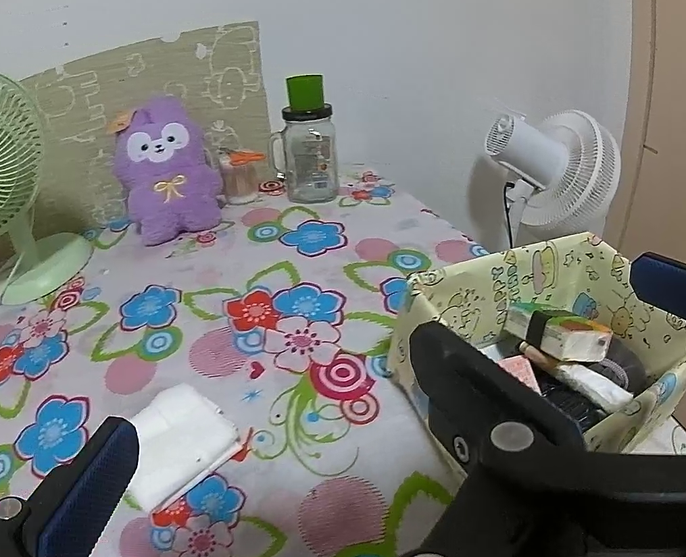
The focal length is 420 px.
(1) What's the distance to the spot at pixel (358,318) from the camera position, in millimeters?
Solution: In camera coordinates, the spot at pixel (358,318) has a depth of 394 millimetres.
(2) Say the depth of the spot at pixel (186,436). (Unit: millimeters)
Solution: Measured from the camera, the spot at pixel (186,436) is 260 millimetres away.
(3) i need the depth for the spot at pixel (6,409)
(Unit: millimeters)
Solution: The camera sees the spot at pixel (6,409) at a depth of 293 millimetres.
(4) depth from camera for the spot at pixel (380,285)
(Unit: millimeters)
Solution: The distance between the lens and the spot at pixel (380,285) is 434 millimetres.
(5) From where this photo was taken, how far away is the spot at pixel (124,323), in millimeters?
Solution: From the viewpoint of this photo, the spot at pixel (124,323) is 400 millimetres away.
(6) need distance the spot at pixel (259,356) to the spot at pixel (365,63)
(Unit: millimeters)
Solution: Measured in 3D, the distance from the spot at pixel (259,356) to the spot at pixel (365,63) is 572 millimetres.
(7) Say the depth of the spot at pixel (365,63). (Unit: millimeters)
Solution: In this image, the depth of the spot at pixel (365,63) is roughly 679 millimetres.
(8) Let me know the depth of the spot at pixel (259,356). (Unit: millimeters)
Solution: The picture puts the spot at pixel (259,356) at a depth of 355 millimetres.
